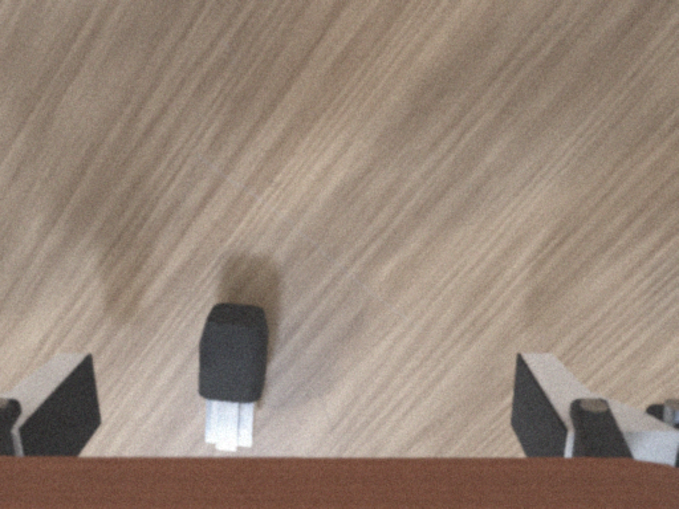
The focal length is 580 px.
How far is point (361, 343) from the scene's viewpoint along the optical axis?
14.9 cm

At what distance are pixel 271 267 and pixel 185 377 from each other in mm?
40

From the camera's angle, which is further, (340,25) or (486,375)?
(486,375)

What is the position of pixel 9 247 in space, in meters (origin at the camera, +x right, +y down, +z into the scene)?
(-0.081, -0.002, 0.143)

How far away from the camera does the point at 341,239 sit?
0.140 metres

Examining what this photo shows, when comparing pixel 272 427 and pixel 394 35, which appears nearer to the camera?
pixel 394 35

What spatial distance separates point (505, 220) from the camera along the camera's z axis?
13.7 centimetres

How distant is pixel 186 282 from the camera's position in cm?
14.5

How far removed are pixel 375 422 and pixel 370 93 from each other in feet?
0.281

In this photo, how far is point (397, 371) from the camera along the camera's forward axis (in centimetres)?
15.2

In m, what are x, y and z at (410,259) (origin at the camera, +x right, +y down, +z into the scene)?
(0.017, 0.001, 0.141)

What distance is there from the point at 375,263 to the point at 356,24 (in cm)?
5.4

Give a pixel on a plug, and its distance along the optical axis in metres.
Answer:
(232, 371), 0.137 metres

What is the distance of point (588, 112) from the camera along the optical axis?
129mm

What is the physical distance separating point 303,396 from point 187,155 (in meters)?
0.069

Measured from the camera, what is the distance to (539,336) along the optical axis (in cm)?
14.7

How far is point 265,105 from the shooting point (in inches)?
5.12
